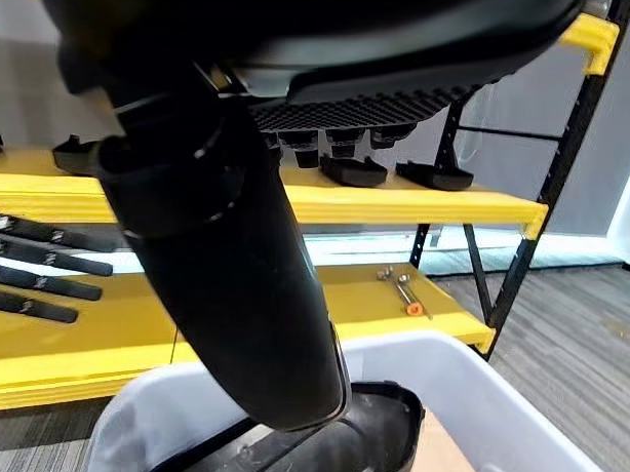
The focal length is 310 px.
Estimate how far the spot at (x=600, y=422) lies from the spot at (x=96, y=198) in the physical scene. 48.5 inches
How far is the spot at (x=313, y=113) from me, looking through this camera? 2.7 inches
How far off is the spot at (x=13, y=461) from whoever took this picture? 24.8 inches
Identify whichever of the spot at (x=96, y=198) and the spot at (x=454, y=444) lies farther from the camera. The spot at (x=96, y=198)
Depth reading at the spot at (x=554, y=351)? 39.2 inches
Depth of the spot at (x=548, y=351) from the viewer? 39.2 inches
Distance, the spot at (x=13, y=461) to the spot at (x=454, y=444)? 34.7 inches
